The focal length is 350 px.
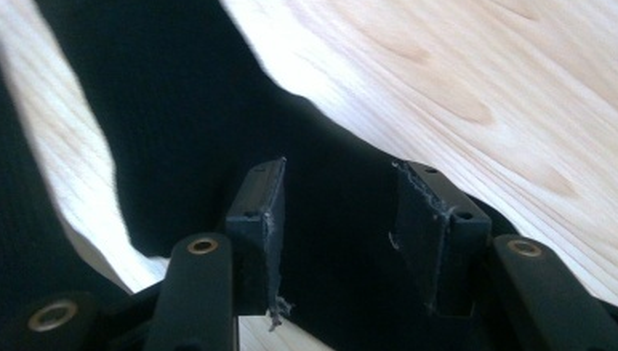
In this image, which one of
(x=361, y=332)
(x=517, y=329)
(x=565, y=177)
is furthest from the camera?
(x=565, y=177)

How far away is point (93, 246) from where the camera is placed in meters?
0.13

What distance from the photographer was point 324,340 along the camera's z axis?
0.12 metres

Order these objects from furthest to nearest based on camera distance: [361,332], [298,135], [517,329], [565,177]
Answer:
1. [565,177]
2. [298,135]
3. [361,332]
4. [517,329]

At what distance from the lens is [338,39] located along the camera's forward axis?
0.539 ft

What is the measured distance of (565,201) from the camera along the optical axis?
0.519 feet

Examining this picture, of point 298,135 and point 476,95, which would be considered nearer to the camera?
point 298,135

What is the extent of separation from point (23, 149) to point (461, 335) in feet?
0.58

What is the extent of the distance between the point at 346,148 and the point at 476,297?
7.7cm

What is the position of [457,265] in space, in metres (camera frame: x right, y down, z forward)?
(0.031, 0.019, 0.073)

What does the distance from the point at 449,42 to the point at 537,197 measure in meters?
0.08

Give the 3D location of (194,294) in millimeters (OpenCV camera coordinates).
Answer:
(-19, 20, 58)

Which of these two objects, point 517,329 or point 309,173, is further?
point 309,173

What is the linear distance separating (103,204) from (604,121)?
0.23 m

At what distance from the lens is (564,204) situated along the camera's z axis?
15.8 cm

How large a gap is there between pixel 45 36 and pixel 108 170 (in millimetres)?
68

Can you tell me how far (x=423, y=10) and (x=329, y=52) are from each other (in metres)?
0.06

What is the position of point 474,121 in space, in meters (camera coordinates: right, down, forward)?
(0.077, -0.025, 0.162)

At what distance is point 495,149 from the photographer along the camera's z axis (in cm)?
16.0

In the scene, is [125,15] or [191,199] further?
[125,15]

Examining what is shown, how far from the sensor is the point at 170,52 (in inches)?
6.04

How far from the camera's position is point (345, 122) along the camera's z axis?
155mm

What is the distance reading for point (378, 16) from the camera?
169 mm
